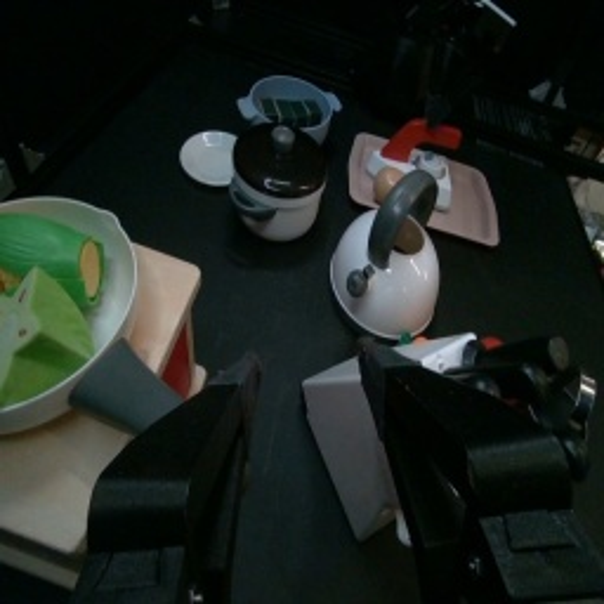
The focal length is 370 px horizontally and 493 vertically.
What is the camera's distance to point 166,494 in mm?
70

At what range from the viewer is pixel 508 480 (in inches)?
2.82

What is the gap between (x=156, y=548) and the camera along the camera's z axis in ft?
0.226

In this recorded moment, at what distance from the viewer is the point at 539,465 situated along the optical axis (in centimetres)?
7.2

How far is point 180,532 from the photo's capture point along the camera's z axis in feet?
0.225

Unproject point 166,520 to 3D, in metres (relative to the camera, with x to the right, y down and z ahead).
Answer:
(-0.026, 0.030, 0.069)

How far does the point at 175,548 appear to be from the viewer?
0.226 feet

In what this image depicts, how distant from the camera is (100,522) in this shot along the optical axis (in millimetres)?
69

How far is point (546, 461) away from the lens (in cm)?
7.3

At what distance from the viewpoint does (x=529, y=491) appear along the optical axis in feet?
0.236
